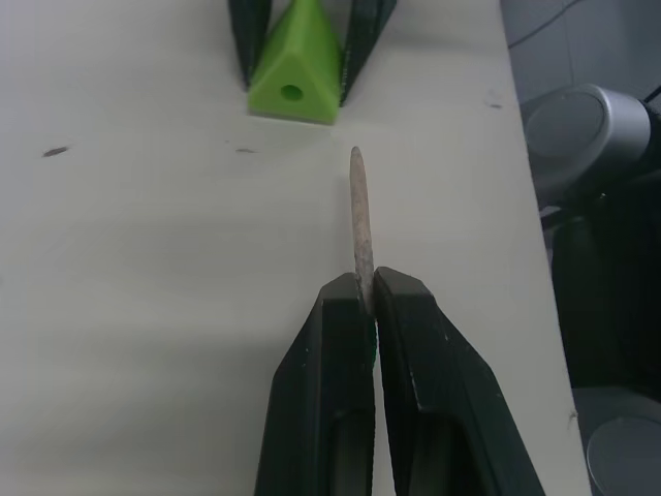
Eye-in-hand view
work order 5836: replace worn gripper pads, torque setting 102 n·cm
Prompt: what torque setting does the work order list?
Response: the work order lists a torque setting of 102 n·cm.

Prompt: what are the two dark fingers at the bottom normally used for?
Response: gripping and holding things

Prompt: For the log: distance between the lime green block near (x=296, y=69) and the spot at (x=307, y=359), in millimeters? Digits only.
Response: 95

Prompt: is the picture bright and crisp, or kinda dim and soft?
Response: kinda dim and soft

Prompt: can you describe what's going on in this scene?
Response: dark gripper fingers at the bottom are holding a thin pointed stick over a pale, scuffed tabletop. at the top, another pair of dark fingers is around a bright green triangular block with a hole in it. past the table's right edge there's some grey and black equipment.

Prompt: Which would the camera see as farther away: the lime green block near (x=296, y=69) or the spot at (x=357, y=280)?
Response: lime green block near (x=296, y=69)

